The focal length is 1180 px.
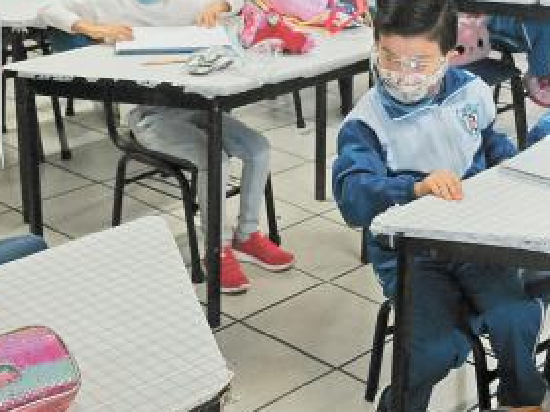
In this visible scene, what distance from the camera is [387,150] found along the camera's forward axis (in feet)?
9.75

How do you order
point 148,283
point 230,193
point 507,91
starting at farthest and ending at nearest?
point 507,91 > point 230,193 > point 148,283

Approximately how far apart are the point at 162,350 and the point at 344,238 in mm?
2377

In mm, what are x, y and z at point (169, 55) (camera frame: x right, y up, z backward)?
(-340, 486, -3798)

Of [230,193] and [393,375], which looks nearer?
[393,375]

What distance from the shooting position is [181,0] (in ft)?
14.0

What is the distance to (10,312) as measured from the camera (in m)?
2.19

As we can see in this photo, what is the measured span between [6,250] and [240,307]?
58.7 inches

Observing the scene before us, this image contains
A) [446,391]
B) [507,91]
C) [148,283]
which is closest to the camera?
[148,283]

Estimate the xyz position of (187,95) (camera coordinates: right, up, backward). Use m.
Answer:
(-0.26, 0.33, -3.52)

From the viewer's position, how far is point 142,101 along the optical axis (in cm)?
361

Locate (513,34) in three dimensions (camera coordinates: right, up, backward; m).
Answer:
(1.06, 0.77, -5.24)

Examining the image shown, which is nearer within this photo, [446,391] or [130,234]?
[130,234]

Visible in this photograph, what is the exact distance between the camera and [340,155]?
292 centimetres

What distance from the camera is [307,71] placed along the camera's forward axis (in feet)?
12.1

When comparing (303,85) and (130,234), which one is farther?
(303,85)

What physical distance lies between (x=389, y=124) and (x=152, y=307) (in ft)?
3.27

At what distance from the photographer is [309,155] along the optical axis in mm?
5249

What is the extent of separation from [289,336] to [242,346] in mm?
155

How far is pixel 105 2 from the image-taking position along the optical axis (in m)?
4.19

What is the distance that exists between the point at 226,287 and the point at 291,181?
1.08m

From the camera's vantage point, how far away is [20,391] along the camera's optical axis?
181 cm

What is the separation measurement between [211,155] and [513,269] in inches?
41.5
